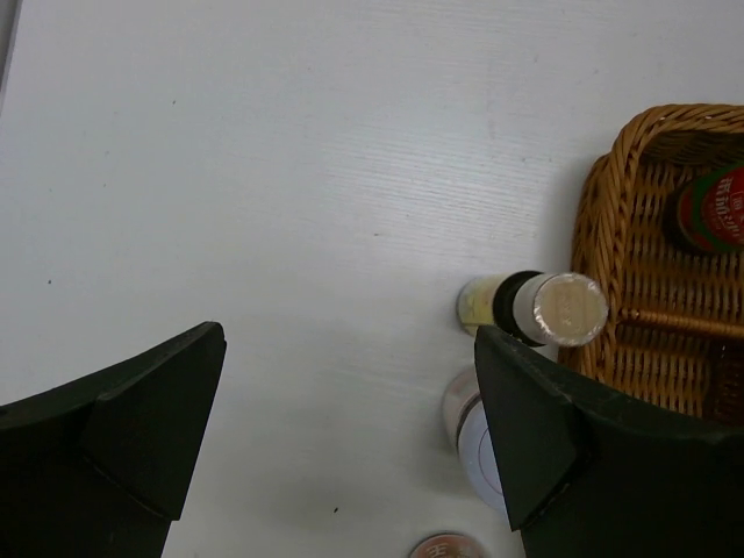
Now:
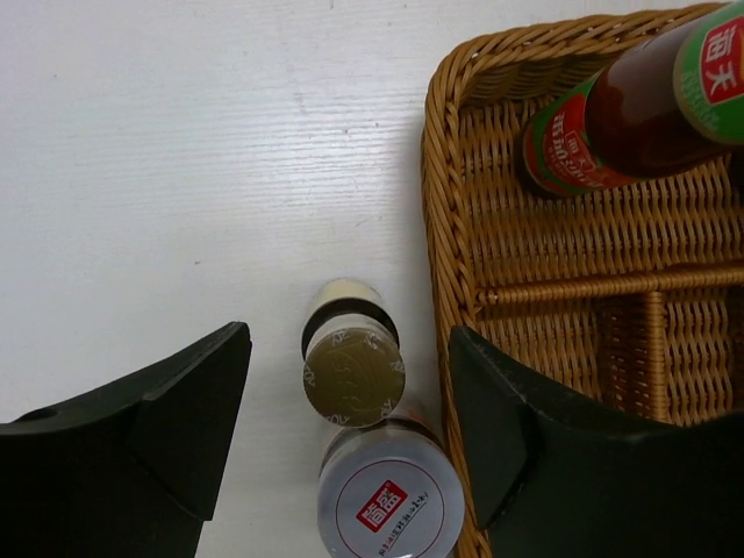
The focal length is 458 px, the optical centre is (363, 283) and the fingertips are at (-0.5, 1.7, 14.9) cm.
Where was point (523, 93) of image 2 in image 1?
[686, 160]
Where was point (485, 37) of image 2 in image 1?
[675, 106]
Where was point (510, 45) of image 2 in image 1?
[695, 116]
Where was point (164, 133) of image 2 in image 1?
[379, 128]
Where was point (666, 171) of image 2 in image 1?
out of view
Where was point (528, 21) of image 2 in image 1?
[713, 101]
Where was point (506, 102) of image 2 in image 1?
[667, 165]
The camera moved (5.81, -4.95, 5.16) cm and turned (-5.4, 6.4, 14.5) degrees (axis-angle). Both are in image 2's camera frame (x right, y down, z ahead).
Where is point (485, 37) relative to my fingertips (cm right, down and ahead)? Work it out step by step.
Match in image 1: (675, 106)
Lens distortion: small
Without the rotation = (675, 106) rotated by (5.4, -6.4, -14.5) degrees = (561, 1)
Disparity in x = 561 - 485 = 76 px
Pixels from centre = 561 - 363 = 198 px
Depth = (focal length · move right - pixels from centre · move ahead) / disparity = (458 · 5.81 - 198 · 5.16) / 76 = (2660.98 - 1021.68) / 76 = 1639.3 / 76 = 21.6 cm
Right of the camera = (x - centre x) · depth / focal length = (485 - 363) · 21.6 / 458 = 5.8 cm
Down from the camera = (y - centre y) · depth / focal length = (37 - 283) · 21.6 / 458 = -11.6 cm
Offset = (right, down, depth) - fingertips = (5.8, -11.6, 21.6) - (-0.5, 1.7, 14.9) = (6.3, -13.3, 6.7) cm
Between the fingers? no
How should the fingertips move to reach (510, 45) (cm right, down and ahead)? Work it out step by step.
Match in image 1: (695, 116)
Lens distortion: small
Without the rotation = (695, 116) rotated by (5.4, -6.4, -14.5) degrees = (581, 7)
Disparity in x = 581 - 510 = 71 px
Pixels from centre = 581 - 363 = 218 px
Depth = (focal length · move right - pixels from centre · move ahead) / disparity = (458 · 5.81 - 218 · 5.16) / 71 = (2660.98 - 1124.88) / 71 = 1536.1 / 71 = 21.6 cm
Right of the camera ≈ 7.1 cm
Down from the camera ≈ -11.3 cm
Offset = (right, down, depth) - fingertips = (7.1, -11.3, 21.6) - (-0.5, 1.7, 14.9) = (7.6, -13.0, 6.7) cm
Between the fingers? no
